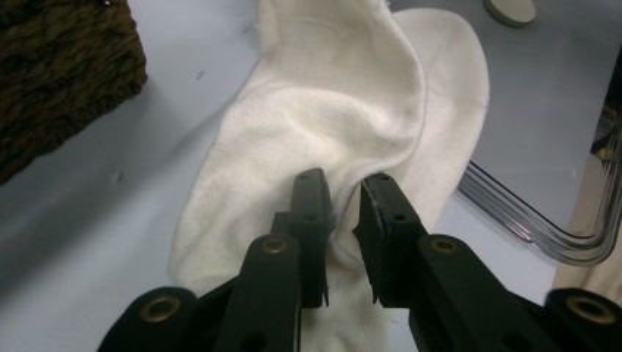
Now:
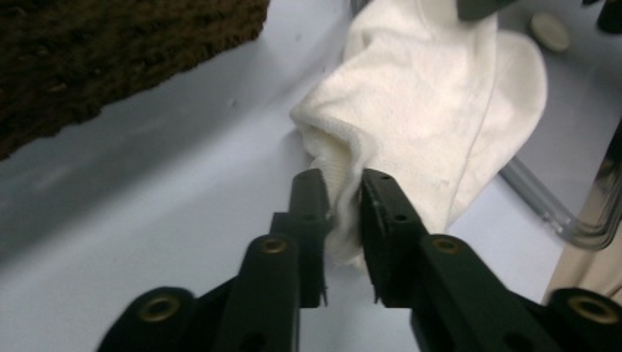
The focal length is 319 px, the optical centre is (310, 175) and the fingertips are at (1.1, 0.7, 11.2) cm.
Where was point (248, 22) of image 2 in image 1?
[119, 77]
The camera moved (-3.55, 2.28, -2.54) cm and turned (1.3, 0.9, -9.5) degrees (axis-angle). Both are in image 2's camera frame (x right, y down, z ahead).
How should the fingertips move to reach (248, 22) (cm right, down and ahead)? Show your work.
Same point in image 1: (119, 77)
Lens distortion: small
With the camera's turn undone = (119, 77) rotated by (-1.3, -0.9, 9.5) degrees = (132, 53)
Shift in x = 132 - 248 = -116 px
Pixels from centre = 132 - 310 = -178 px
Depth = (focal length × move right - pixels from centre × move ahead) / shift = (319 × (-3.55) - (-178) × (-2.54)) / (-116) = (-1132.45 - 452.12) / (-116) = -1584.57 / (-116) = 13.7 cm
Right of the camera = (x - centre x) × depth / focal length = (248 - 310) × 13.7 / 319 = -2.7 cm
Down from the camera = (y - centre y) × depth / focal length = (22 - 175) × 13.7 / 319 = -6.6 cm
Offset = (right, down, depth) - fingertips = (-2.7, -6.6, 13.7) - (1.1, 0.7, 11.2) = (-3.8, -7.3, 2.5) cm
Would the fingertips close on that exact spot? no
